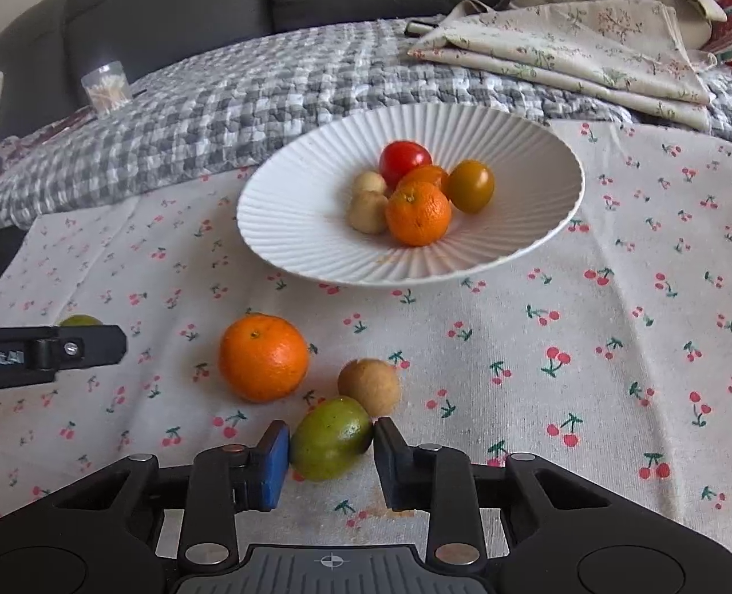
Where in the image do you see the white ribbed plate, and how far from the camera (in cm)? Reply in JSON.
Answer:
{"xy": [310, 206], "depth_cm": 28.6}

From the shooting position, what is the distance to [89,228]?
0.40 metres

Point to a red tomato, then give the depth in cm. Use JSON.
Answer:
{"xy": [403, 159], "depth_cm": 28.2}

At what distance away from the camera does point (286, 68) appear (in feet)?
1.41

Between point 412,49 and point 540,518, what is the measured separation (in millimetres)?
421

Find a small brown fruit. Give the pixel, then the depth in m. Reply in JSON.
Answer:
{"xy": [370, 387], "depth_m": 0.177}

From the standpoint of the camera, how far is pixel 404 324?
0.22 m

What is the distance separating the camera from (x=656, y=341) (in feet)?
0.59

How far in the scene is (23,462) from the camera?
7.62 inches

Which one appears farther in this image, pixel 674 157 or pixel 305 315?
pixel 674 157

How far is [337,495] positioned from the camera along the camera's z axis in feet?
0.53

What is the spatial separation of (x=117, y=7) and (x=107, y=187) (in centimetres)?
76.4

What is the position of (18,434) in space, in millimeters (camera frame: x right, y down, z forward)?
(-239, 91, 211)

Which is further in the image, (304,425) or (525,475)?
(304,425)

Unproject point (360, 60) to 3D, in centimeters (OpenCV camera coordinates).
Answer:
(-0.1, -25.9, 41.6)

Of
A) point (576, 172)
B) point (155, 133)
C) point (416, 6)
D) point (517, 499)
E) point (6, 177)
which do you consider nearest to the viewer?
point (517, 499)

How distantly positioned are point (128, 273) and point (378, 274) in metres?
0.23

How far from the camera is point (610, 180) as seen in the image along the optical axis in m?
0.28

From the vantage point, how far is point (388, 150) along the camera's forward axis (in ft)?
0.95

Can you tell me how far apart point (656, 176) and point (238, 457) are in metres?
0.34
